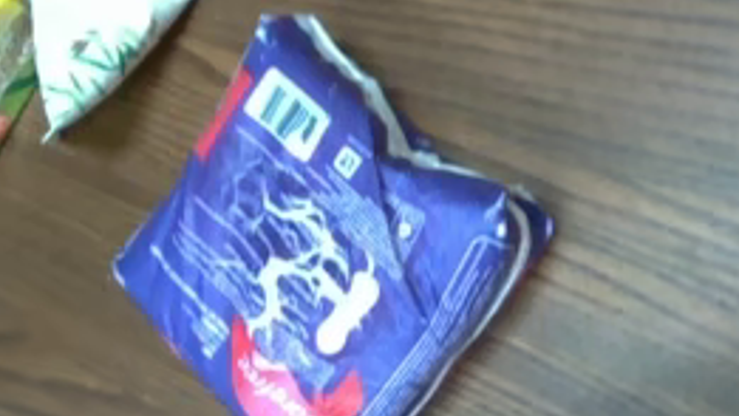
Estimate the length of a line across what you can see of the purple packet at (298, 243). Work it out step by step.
Physical size ≈ 12.2 cm
Edge pixels: (193, 156), (449, 367)
Size in pixels = √((449 − 193)² + (367 − 156)²) = 332 px
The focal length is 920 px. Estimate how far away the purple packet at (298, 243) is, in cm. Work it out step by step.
Distance from the camera = focal length × physical size ÷ size in pixels = 920 × 12.2 ÷ 332 = 33.8 cm
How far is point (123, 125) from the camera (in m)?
0.435
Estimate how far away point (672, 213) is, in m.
0.322
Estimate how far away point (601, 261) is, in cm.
33.2
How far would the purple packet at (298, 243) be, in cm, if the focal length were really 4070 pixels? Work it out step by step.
Distance from the camera = focal length × physical size ÷ size in pixels = 4070 × 12.2 ÷ 332 = 149.6 cm
